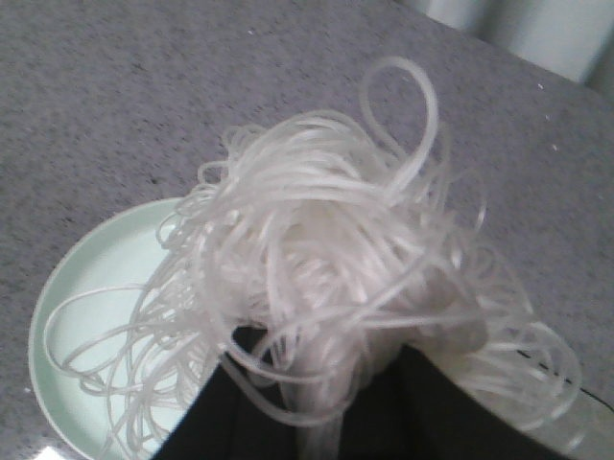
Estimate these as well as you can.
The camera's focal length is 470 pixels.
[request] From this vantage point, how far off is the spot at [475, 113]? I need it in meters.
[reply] It's 0.449 m away.
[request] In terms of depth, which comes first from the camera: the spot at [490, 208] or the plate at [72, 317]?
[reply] It looks like the plate at [72, 317] is nearer.
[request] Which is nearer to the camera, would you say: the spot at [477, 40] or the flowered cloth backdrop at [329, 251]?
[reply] This photo doesn't show any flowered cloth backdrop.
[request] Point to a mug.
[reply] The camera can't see the mug from here.
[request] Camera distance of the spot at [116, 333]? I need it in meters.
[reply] Roughly 0.299 m from the viewpoint.
